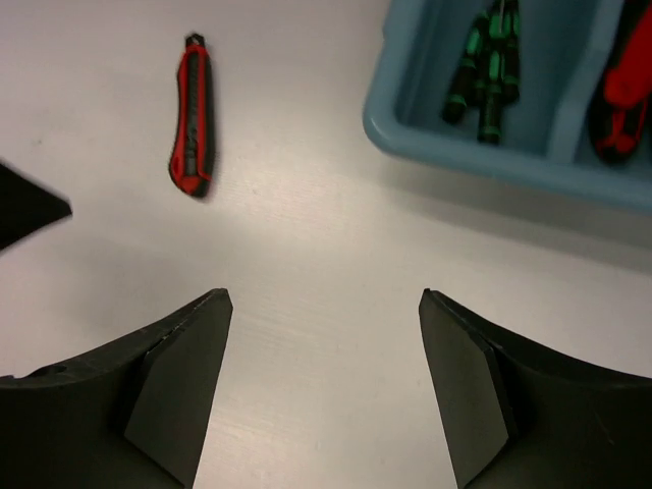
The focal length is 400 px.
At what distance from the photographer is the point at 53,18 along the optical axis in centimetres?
42.3

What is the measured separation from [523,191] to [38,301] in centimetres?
45.2

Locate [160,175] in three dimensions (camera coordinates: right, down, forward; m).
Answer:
(-0.153, -0.064, 0.379)

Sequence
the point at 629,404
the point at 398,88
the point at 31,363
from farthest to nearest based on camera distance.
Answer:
the point at 31,363, the point at 398,88, the point at 629,404

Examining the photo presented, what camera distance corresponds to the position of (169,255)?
1.203 feet

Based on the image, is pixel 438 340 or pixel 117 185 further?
pixel 117 185

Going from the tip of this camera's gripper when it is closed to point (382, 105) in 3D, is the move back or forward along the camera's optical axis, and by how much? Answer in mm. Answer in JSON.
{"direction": "forward", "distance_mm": 110}

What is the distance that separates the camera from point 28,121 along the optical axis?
0.411m

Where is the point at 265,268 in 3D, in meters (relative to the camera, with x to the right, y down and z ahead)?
(-0.050, 0.022, 0.351)

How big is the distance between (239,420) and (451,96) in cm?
32.1

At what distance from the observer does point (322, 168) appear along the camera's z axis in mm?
354

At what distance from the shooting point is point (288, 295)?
0.344 m

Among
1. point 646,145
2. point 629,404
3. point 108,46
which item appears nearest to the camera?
point 629,404

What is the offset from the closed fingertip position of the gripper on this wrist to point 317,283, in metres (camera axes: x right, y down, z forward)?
(-0.004, 0.014, 0.193)

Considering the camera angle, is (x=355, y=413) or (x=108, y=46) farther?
(x=108, y=46)

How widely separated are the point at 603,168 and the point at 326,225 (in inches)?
8.83

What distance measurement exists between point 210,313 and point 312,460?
251 mm

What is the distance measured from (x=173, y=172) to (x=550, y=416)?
0.354m

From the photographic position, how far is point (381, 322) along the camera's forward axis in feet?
1.080

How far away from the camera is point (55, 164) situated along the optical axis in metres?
0.399

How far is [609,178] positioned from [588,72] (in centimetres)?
8.5

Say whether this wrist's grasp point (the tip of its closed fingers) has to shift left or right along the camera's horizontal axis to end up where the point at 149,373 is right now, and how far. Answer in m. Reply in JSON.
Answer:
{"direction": "left", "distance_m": 0.037}

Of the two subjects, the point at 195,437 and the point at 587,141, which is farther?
the point at 587,141

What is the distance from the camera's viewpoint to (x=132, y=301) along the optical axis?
14.43 inches

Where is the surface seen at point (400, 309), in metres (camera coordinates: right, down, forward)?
(0.064, 0.054, 0.328)

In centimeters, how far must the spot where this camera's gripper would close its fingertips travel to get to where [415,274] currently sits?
19.6

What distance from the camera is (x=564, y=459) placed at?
0.061 meters
